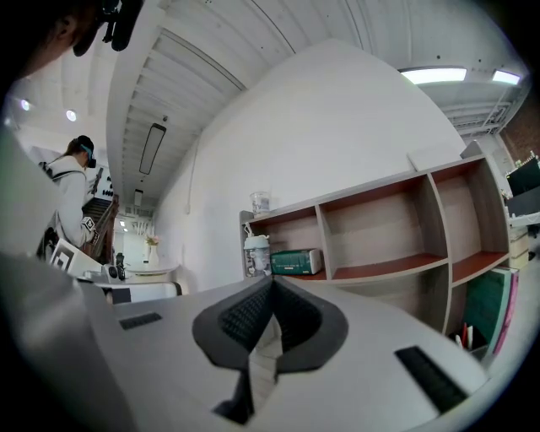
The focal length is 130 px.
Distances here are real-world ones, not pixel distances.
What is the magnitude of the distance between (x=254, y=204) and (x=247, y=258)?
0.224m

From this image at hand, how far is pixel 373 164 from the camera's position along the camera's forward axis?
14.30 inches

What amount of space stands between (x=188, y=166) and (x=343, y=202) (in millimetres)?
1928

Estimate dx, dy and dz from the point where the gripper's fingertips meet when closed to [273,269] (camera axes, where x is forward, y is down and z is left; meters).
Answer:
(0.324, 0.141, -0.017)

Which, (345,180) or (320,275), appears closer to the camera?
(320,275)

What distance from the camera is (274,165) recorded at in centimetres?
62.5

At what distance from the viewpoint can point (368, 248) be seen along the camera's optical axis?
0.344 meters

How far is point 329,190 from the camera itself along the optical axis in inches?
17.71

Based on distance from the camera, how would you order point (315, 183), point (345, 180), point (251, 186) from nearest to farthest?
point (345, 180) → point (315, 183) → point (251, 186)

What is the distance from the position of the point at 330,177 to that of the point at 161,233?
115.38 inches

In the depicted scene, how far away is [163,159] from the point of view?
1834 mm

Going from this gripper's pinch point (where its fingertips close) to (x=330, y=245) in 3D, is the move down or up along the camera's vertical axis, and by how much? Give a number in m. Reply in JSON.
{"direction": "down", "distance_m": 0.040}

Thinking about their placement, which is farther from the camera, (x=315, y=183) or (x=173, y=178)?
(x=173, y=178)

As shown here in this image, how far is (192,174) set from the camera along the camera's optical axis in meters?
1.347

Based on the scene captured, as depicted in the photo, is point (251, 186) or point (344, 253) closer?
point (344, 253)

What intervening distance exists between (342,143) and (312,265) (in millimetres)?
481

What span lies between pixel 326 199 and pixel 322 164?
0.231 meters

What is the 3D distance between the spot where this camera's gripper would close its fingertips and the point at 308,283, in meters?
0.269

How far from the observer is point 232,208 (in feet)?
2.514

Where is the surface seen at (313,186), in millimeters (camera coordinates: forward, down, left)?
(489, -112, -170)

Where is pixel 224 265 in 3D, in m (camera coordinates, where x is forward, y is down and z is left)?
(0.730, 0.312, 0.284)

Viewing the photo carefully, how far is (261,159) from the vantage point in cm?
69.5

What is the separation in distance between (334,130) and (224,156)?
0.821 meters

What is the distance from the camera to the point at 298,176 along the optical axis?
21.12 inches

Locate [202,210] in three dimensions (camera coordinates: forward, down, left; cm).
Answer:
(100.7, -3.6, 57.7)

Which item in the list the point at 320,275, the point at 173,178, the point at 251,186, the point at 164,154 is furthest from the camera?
the point at 173,178

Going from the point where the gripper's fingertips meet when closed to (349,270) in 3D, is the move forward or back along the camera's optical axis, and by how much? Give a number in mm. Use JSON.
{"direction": "forward", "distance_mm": 224}
